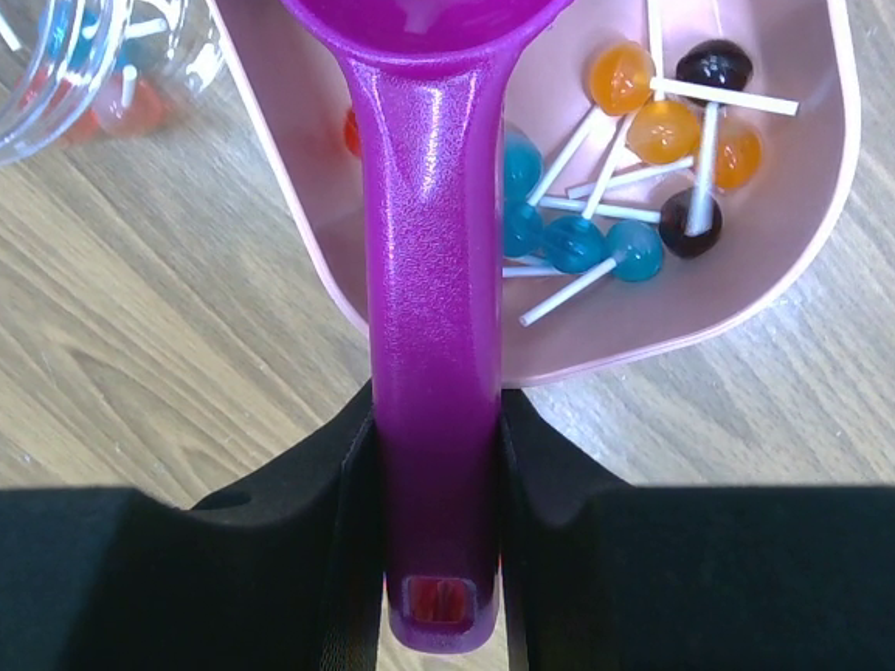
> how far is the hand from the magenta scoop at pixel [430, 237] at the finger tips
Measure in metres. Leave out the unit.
0.060
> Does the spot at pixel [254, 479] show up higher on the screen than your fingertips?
no
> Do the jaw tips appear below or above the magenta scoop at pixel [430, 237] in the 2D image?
below
